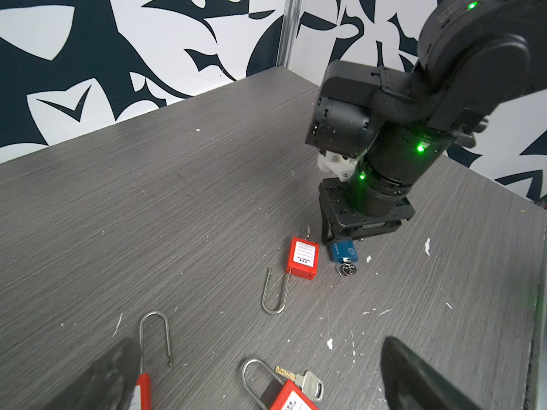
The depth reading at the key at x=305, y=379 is 0.267 m.
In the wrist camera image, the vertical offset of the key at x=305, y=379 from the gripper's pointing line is 0.183 m down.
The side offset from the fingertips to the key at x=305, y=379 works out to 0.054 m to the right.
